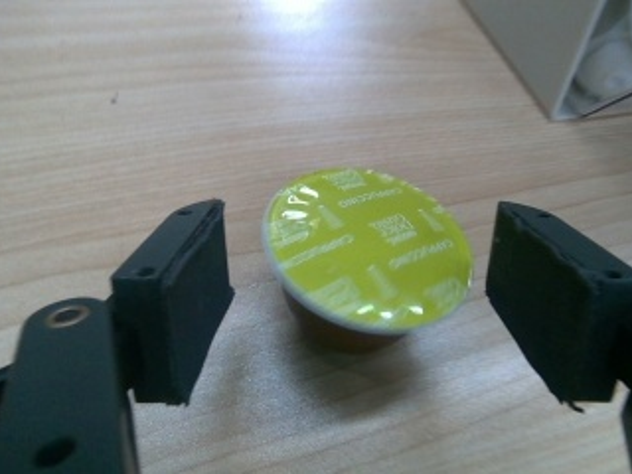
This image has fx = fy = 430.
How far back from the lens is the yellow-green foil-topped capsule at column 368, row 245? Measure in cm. 10.3
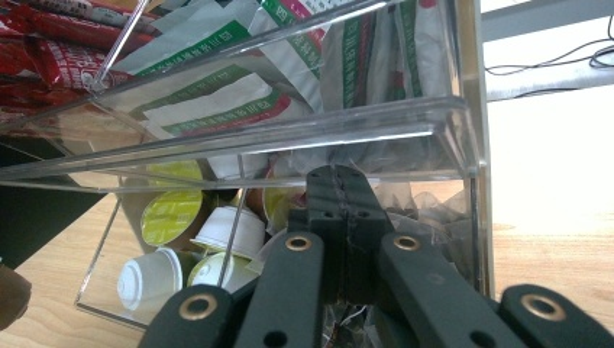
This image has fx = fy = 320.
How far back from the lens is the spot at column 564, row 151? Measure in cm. 28.7
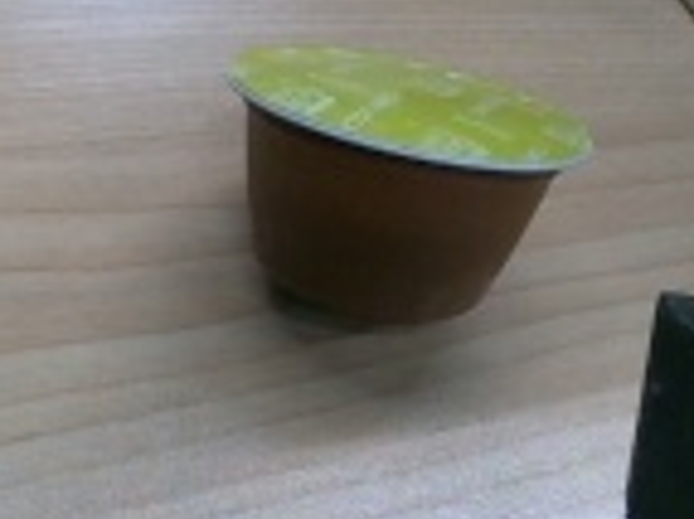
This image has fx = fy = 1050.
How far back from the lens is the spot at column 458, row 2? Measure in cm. 24.0
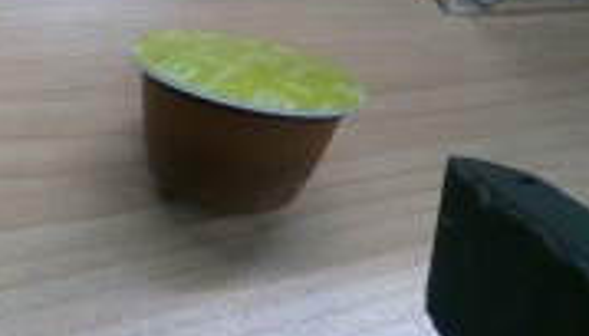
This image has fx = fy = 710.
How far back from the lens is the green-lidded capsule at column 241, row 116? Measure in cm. 14.3
